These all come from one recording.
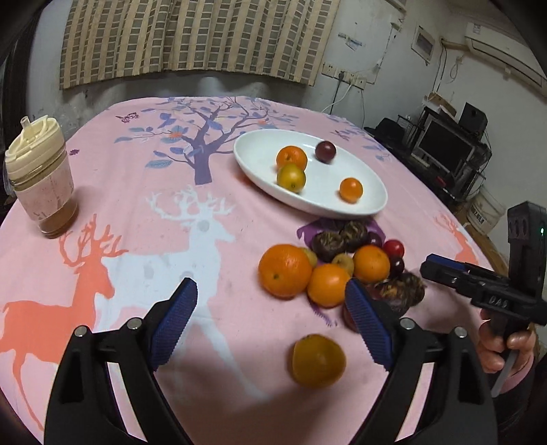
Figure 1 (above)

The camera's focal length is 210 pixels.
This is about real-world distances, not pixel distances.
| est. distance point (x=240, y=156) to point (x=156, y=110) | 0.357 m |
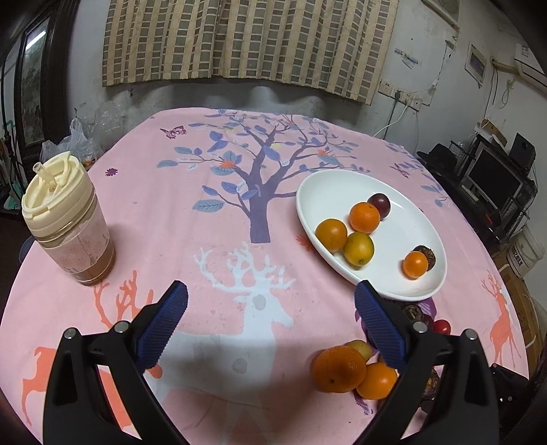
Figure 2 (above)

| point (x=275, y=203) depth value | 0.301 m |
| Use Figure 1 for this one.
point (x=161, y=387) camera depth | 0.097 m |
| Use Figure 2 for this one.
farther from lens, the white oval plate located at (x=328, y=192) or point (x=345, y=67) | point (x=345, y=67) |
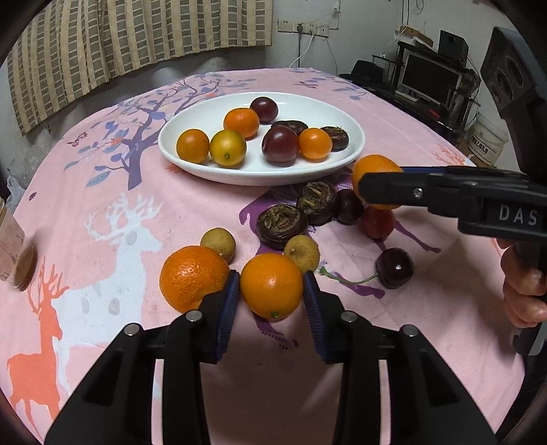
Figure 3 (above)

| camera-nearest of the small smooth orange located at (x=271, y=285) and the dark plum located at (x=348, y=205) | the small smooth orange |
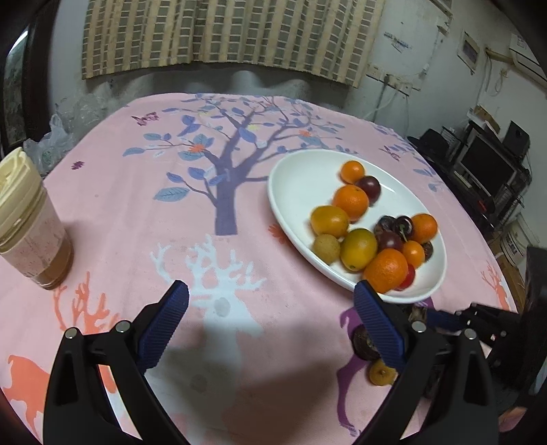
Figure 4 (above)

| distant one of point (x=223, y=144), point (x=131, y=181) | point (x=223, y=144) |
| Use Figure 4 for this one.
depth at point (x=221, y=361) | 0.129 m |
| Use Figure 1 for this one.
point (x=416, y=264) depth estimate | 0.243 m |
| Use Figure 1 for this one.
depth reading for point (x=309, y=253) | 0.191 m |
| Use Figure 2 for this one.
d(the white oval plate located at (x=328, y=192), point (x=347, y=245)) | 0.129 m |
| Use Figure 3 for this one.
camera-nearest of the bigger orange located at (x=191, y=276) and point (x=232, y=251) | the bigger orange located at (x=191, y=276) |
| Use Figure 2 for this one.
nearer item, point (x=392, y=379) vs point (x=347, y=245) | point (x=392, y=379) |
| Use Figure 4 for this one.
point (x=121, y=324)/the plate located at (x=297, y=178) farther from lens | the plate located at (x=297, y=178) |
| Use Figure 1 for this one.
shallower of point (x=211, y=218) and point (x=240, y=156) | point (x=211, y=218) |
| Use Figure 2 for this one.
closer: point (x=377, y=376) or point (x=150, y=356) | point (x=150, y=356) |
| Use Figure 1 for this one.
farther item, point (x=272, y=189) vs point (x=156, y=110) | point (x=156, y=110) |
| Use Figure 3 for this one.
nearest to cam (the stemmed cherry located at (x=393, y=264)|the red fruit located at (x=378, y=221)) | the stemmed cherry |
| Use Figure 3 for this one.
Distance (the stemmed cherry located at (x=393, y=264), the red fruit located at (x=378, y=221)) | 0.038 m |
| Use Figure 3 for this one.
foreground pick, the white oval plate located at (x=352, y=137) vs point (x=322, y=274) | point (x=322, y=274) |
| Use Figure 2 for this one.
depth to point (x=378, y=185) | 0.356 m |
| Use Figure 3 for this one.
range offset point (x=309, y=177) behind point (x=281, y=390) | 0.081 m |
